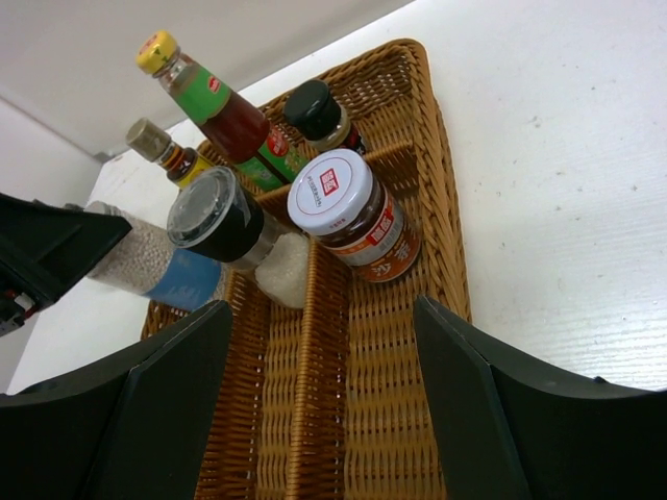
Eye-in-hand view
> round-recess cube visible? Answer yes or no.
no
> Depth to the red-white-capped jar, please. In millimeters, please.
252 mm
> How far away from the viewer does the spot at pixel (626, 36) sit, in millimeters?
313 mm
